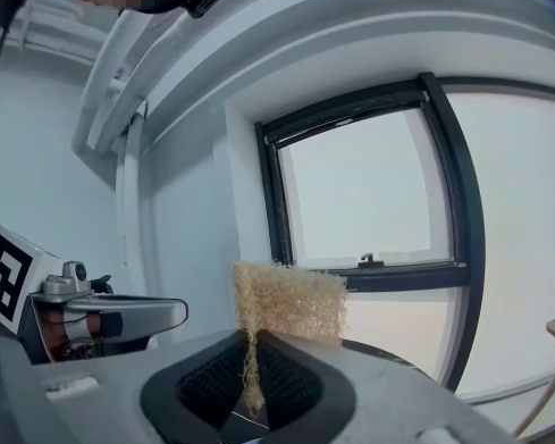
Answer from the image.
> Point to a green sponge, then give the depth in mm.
I don't see a green sponge.
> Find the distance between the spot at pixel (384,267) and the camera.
715mm
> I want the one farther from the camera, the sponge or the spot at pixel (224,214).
the spot at pixel (224,214)
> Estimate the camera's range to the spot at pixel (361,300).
750mm
